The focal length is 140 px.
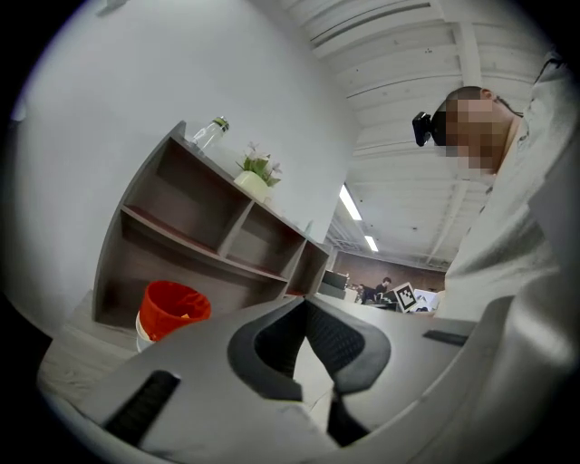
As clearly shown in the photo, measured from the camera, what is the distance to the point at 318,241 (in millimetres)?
923

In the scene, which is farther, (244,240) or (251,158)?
(244,240)

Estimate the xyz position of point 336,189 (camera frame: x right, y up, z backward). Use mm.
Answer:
(319, 307, -1024)

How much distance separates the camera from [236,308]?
1.784 ft

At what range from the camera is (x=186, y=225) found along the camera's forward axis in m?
0.393

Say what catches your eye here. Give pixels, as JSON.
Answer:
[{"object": "bucket", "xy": [170, 309]}]

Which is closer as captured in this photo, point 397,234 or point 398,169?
point 398,169

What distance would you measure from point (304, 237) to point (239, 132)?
53.8 cm

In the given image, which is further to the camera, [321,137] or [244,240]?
[321,137]

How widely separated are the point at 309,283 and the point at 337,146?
1.044 metres

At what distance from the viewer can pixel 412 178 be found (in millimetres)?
1562

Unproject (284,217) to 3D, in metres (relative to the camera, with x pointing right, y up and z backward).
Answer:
(-0.059, 0.061, -0.689)

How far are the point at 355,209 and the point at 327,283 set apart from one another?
1.579m

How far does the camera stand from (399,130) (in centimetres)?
112.4

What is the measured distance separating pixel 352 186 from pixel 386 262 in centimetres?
319.0

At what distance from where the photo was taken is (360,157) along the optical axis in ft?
5.664

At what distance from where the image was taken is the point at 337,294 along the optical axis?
7.864ft

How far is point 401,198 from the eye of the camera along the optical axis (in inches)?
77.64
